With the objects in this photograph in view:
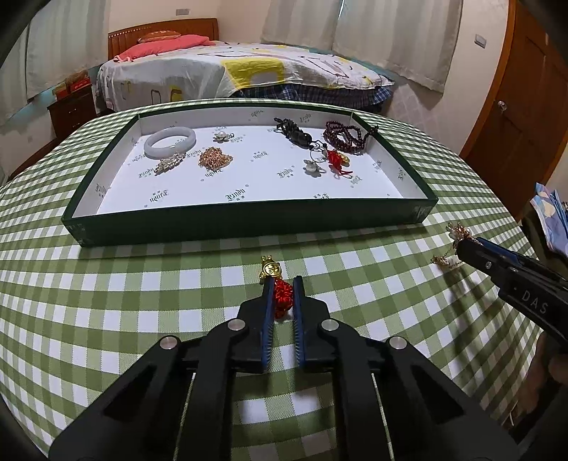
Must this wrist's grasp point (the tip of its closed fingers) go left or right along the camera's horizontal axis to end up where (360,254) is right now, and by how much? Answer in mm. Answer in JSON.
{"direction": "right", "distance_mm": 61}

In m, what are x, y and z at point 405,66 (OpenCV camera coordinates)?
(0.886, -1.183, 1.082)

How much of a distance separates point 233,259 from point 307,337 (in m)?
0.09

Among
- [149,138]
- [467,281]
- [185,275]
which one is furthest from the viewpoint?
[149,138]

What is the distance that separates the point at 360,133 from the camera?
0.910ft

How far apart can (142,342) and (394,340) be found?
0.13 metres

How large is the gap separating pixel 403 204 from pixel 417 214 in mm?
35

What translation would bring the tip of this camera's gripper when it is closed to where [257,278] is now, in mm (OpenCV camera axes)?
(-17, -2, 11)

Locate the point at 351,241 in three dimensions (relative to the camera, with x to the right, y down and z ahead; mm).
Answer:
(55, 10, 173)

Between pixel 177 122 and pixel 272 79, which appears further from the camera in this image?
pixel 272 79

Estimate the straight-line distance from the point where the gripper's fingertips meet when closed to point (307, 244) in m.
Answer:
0.05

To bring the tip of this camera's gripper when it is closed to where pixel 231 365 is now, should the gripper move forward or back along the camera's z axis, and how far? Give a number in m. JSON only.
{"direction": "back", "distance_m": 0.071}

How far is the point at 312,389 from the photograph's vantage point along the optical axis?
0.10m

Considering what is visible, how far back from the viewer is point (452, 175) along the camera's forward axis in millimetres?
319

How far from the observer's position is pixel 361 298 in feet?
0.46

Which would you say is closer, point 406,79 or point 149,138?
point 149,138

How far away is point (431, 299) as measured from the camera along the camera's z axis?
144 mm

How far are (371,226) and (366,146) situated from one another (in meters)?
0.16

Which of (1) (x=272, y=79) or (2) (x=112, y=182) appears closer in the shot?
(2) (x=112, y=182)

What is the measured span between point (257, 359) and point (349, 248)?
12.4 cm

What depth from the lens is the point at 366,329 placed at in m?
0.12

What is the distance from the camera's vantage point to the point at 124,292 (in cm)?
11.6

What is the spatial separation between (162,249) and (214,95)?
1.539ft

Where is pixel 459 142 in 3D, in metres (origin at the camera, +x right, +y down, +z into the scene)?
(1.328, -0.656, 1.173)

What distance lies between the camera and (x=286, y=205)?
14.1 cm

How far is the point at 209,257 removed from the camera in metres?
0.15

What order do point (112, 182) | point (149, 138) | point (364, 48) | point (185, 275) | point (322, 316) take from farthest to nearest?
point (364, 48), point (149, 138), point (112, 182), point (185, 275), point (322, 316)
